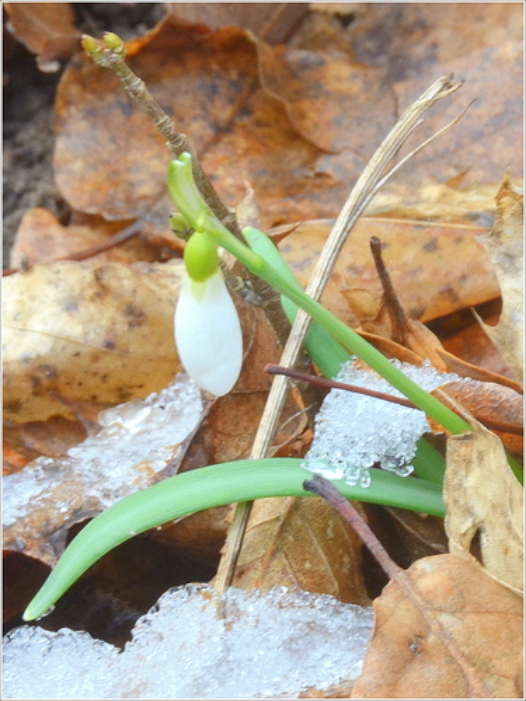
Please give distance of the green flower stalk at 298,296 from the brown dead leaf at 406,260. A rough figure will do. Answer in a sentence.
The brown dead leaf at 406,260 lies at a distance from the green flower stalk at 298,296 of about 3 inches.
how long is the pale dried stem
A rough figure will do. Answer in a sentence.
The span of the pale dried stem along its longest direction is 3 inches.
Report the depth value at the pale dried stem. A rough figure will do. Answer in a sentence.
The image puts the pale dried stem at a depth of 7 inches.
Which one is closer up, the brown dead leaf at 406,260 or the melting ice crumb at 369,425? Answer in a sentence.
In the depth comparison of the brown dead leaf at 406,260 and the melting ice crumb at 369,425, the closer one is the melting ice crumb.
